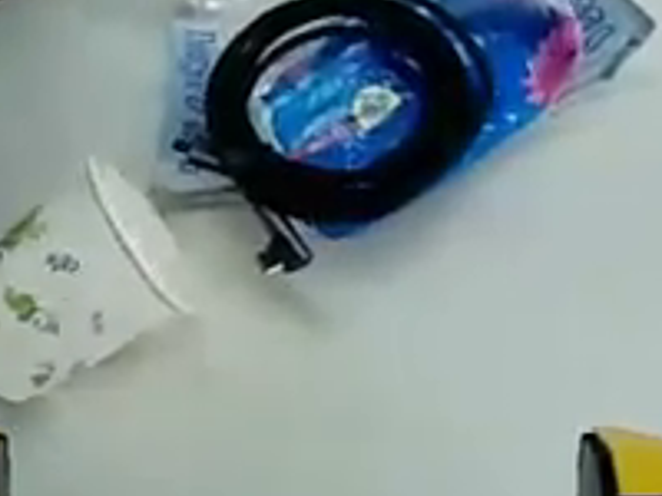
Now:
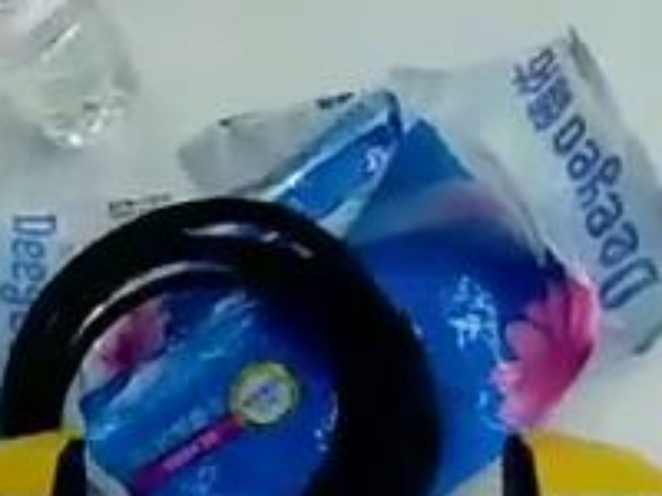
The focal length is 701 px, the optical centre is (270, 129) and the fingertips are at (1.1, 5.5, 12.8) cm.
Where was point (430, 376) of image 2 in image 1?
[488, 69]
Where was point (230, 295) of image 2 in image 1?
[357, 43]
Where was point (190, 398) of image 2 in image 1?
[326, 106]
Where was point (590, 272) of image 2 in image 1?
[577, 29]
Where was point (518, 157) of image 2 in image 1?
out of view
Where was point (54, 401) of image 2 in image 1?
[243, 97]
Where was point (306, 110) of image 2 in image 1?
out of view
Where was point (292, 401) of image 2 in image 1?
[393, 108]
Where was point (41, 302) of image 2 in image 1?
[234, 42]
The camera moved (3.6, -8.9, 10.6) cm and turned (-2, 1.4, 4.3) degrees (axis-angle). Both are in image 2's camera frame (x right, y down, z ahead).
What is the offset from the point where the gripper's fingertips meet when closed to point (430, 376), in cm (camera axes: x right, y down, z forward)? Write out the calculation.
In image 1: (488, 69)
Lens distortion: noticeable, but triangulation still works here
With the camera's turn undone = (488, 69) rotated by (2, -1.4, -4.3) degrees = (464, 29)
Shift in y = 29 - 376 = -347 px
Pixels from centre = 29 - 129 = -100 px
Depth = (focal length * move down - pixels from centre * move ahead) / shift = (701 * (-8.9) - (-100) * 10.6) / (-347) = (-6238.9 - (-1060)) / (-347) = -5178.9 / (-347) = 14.9 cm
Right of the camera: about 3.6 cm
Down from the camera: about 5.6 cm
From the fingertips = (right, down, depth) - fingertips = (3.6, 5.6, 14.9) - (1.1, 5.5, 12.8) = (2.5, 0.1, 2.1) cm
Between the fingers? no
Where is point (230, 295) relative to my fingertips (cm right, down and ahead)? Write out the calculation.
In image 1: (357, 43)
Lens distortion: small
With the camera's turn undone = (357, 43) rotated by (2, -1.4, -4.3) degrees = (332, 13)
Shift in y = 13 - 295 = -282 px
Pixels from centre = 13 - 129 = -116 px
Depth = (focal length * move down - pixels from centre * move ahead) / shift = (701 * (-8.9) - (-116) * 10.6) / (-282) = (-6238.9 - (-1229.6)) / (-282) = -5009.3 / (-282) = 17.8 cm
Right of the camera = (x - centre x) * depth / focal length = (230 - 270) * 17.8 / 701 = -1.0 cm
Down from the camera = (y - centre y) * depth / focal length = (295 - 129) * 17.8 / 701 = 4.2 cm
From the fingertips = (right, down, depth) - fingertips = (-1.0, 4.2, 17.8) - (1.1, 5.5, 12.8) = (-2.1, -1.3, 5.0) cm
Between the fingers? no
